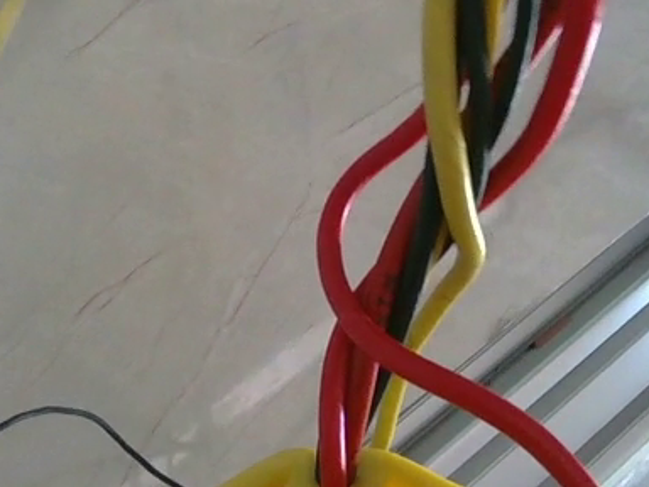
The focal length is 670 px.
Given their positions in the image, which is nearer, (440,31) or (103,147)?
(440,31)

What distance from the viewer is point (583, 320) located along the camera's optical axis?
0.251m

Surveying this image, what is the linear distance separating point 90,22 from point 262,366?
116mm

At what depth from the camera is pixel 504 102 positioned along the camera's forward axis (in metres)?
0.062

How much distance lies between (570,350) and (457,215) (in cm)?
20.5

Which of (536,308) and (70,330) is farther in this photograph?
(536,308)

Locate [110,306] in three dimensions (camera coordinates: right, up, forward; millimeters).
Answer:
(-64, -19, 200)

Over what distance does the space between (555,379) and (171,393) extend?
0.460 feet

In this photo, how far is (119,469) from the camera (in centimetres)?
20.5

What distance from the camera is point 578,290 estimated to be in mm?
250

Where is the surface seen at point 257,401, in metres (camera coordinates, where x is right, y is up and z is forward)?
(-0.022, -0.051, 0.216)

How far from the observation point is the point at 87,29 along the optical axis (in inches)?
7.52

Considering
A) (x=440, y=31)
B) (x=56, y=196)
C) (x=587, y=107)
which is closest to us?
(x=440, y=31)

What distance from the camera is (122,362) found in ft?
0.664

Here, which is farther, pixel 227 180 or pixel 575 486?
pixel 227 180

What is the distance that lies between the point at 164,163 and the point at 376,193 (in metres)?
0.069

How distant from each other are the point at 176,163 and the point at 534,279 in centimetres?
13.5

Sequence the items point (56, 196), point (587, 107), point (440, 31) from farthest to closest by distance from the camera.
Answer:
point (587, 107) > point (56, 196) > point (440, 31)

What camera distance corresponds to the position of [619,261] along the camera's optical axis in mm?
255

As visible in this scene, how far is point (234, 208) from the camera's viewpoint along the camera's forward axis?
20.8 centimetres

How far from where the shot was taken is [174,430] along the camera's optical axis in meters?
0.209

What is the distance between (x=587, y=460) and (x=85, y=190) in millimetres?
211

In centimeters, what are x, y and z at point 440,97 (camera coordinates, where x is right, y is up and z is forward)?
(1.1, 1.3, 6.1)
